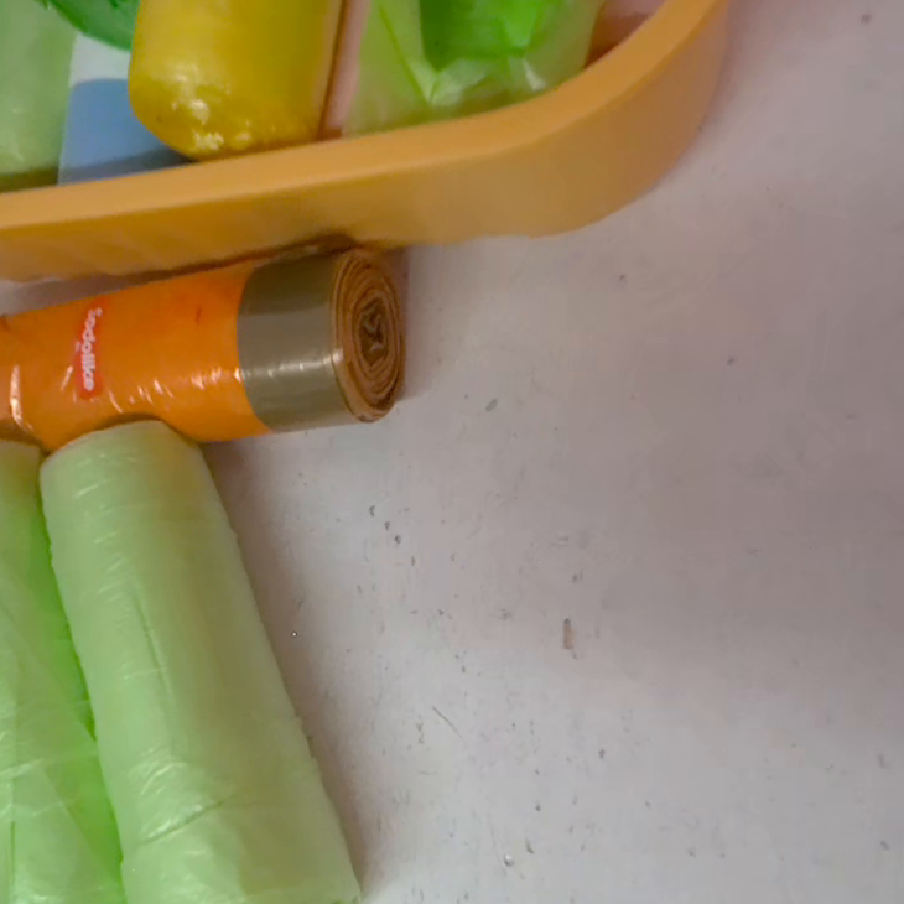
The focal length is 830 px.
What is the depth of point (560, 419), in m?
0.223
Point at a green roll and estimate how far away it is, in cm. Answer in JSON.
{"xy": [240, 882], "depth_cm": 19.5}
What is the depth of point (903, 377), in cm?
19.2
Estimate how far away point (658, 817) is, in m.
0.202
